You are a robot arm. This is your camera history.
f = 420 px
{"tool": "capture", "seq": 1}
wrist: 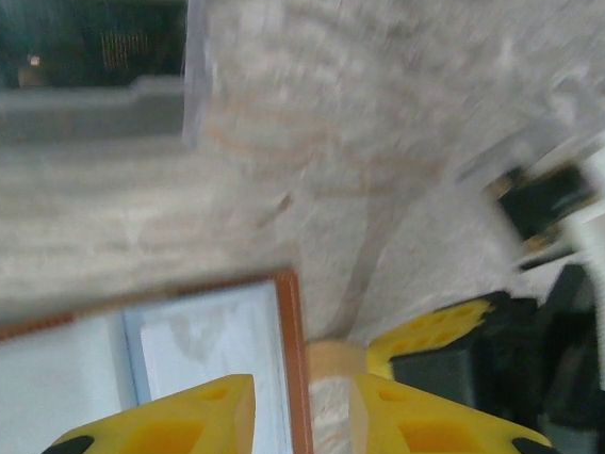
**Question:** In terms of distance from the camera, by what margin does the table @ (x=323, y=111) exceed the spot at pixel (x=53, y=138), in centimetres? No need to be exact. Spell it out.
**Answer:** Five centimetres

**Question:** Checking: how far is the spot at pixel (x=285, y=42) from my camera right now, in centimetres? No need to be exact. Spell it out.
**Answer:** Twenty centimetres

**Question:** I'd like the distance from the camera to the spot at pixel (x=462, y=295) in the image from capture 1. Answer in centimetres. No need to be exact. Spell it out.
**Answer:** Twenty-seven centimetres

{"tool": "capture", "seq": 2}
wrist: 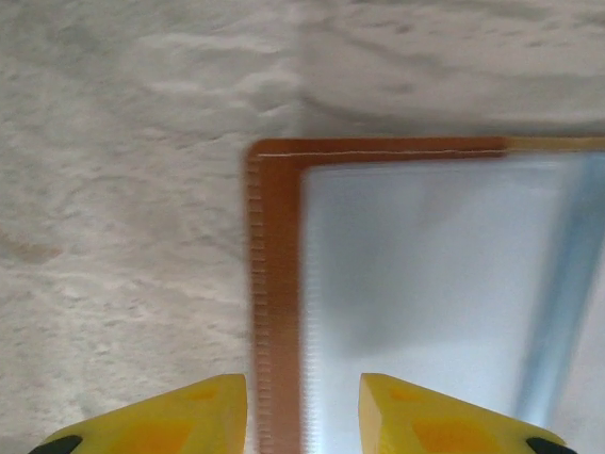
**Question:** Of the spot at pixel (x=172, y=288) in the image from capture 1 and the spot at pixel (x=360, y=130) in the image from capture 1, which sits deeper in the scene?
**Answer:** The spot at pixel (x=360, y=130) in the image from capture 1

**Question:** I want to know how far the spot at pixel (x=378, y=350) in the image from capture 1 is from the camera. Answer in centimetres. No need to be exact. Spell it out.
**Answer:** Nineteen centimetres

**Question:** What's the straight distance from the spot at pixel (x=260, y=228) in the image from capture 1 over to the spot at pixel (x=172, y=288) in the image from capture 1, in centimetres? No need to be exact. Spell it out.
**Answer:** Five centimetres

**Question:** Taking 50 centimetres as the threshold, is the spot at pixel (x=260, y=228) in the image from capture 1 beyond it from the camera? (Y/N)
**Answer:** N

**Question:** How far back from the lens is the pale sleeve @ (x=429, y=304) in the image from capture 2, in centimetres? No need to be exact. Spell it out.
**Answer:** Eleven centimetres

